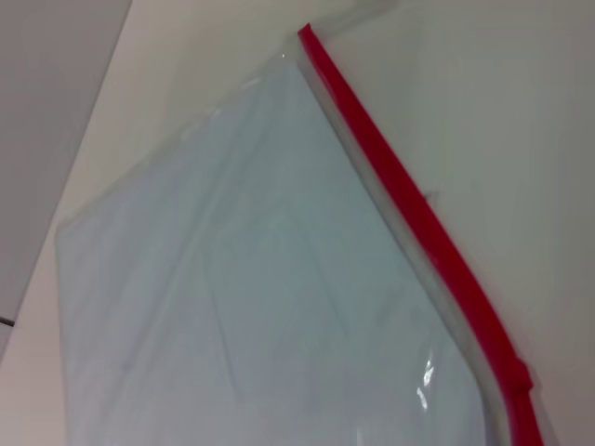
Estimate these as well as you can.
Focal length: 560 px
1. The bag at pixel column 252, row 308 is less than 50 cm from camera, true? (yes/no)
yes
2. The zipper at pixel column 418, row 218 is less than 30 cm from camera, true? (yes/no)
yes
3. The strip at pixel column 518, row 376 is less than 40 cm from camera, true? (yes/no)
yes
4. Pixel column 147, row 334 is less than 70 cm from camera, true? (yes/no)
yes
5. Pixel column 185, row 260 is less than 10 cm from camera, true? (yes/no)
no
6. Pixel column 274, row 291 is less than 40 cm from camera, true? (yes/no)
yes
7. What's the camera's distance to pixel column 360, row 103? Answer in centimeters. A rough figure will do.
around 30 cm
